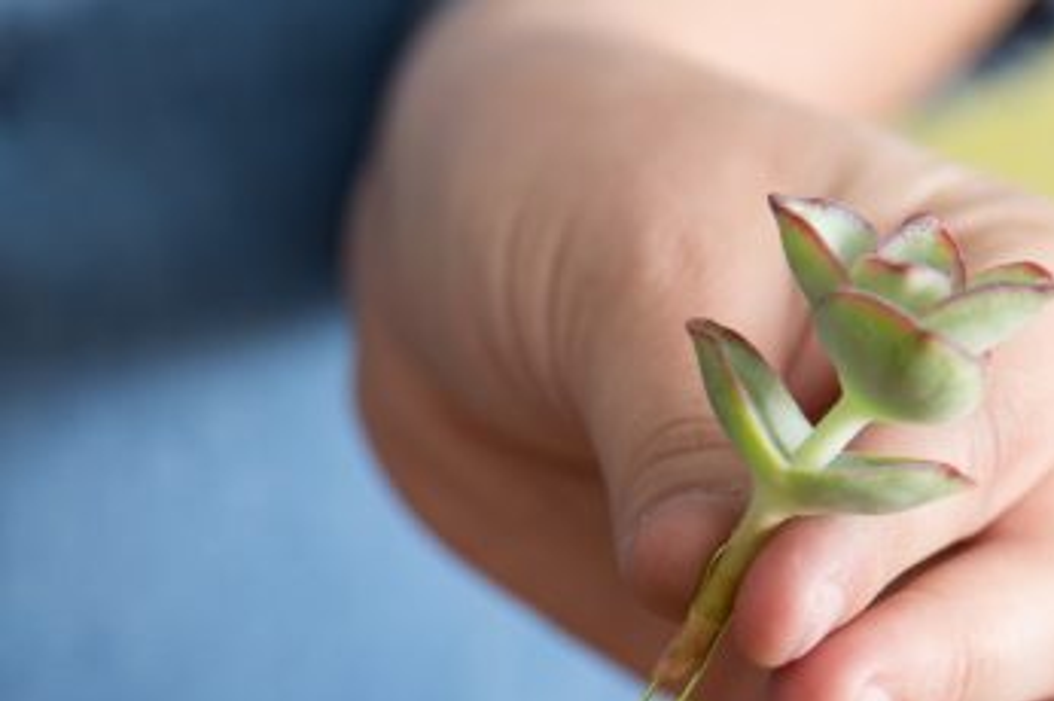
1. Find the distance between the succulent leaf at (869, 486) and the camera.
About 44.7cm.
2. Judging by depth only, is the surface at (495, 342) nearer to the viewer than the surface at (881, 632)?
no
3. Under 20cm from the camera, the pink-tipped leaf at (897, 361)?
no
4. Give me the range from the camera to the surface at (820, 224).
Estimated at 45.0cm.
